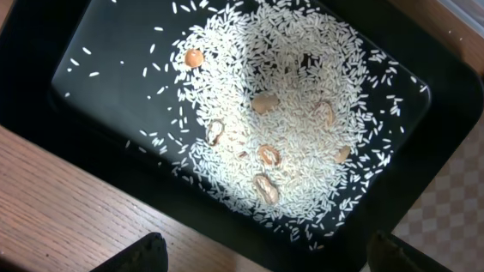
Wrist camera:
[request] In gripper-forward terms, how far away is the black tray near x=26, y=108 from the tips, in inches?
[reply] That'd be 4.0 in.
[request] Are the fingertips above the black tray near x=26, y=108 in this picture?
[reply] No.
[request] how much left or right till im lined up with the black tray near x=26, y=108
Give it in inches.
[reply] Approximately 6.1 in left.
